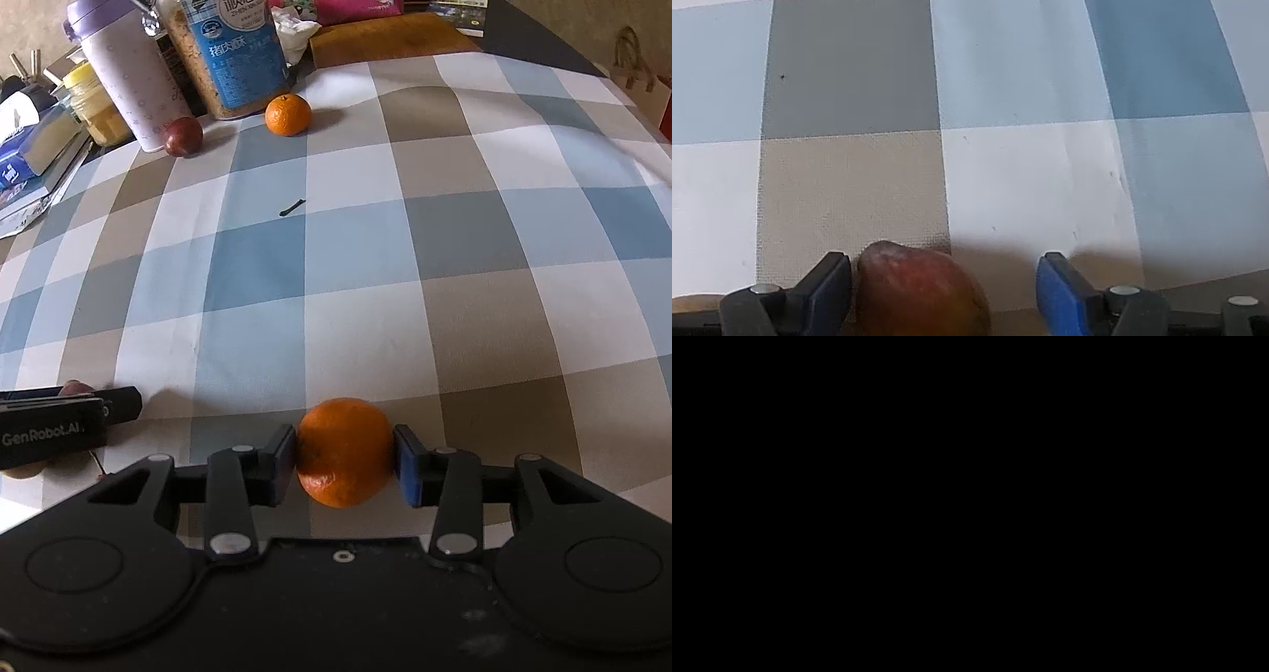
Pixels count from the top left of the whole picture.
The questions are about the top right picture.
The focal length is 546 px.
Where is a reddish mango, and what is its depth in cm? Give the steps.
Pixel: (923, 319)
Opposite edges: (855, 313), (989, 313)
Apparent span = 989 - 855 = 134 px
Physical span ≈ 3.6 cm
Depth = focal length · physical span / apparent span = 546 · 3.6 / 134 = 14.7 cm
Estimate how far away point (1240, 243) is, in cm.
17.7
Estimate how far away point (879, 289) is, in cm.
13.8
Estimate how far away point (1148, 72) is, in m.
0.205
